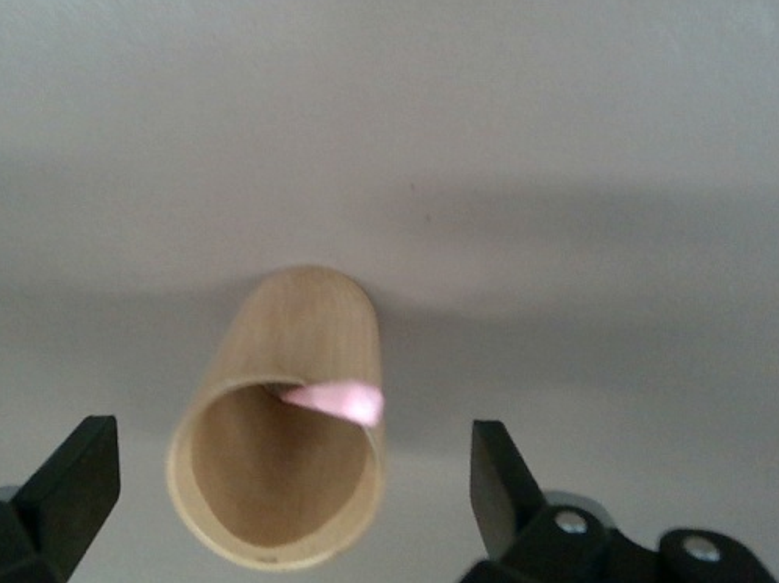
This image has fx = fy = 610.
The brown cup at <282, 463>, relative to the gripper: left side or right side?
left
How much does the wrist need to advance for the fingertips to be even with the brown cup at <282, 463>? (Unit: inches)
4.2 inches
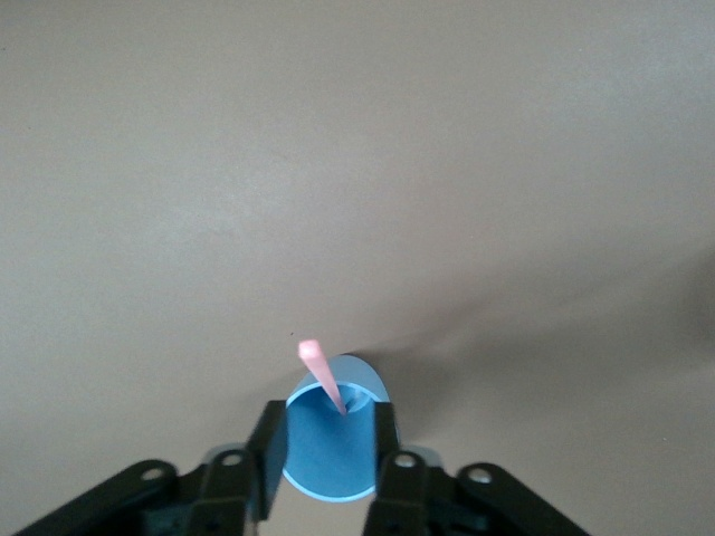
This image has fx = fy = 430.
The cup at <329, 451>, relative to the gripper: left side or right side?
left
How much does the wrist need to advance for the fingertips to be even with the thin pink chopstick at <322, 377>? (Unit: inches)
2.5 inches
